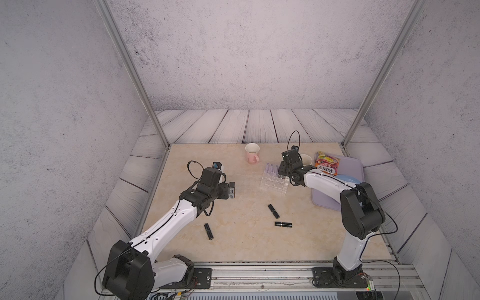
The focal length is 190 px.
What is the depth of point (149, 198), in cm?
103.7
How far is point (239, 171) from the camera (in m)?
1.10
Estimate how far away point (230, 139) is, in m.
1.25
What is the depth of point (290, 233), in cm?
86.3
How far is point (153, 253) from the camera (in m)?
0.43
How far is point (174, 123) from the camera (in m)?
1.15
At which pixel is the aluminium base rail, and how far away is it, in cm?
(284, 277), 75.8 cm
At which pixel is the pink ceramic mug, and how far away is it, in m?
(252, 149), 1.086 m
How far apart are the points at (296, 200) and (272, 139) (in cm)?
44.5
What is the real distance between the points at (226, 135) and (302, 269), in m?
0.83
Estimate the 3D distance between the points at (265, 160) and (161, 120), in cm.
66.9
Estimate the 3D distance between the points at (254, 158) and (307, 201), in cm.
35.4
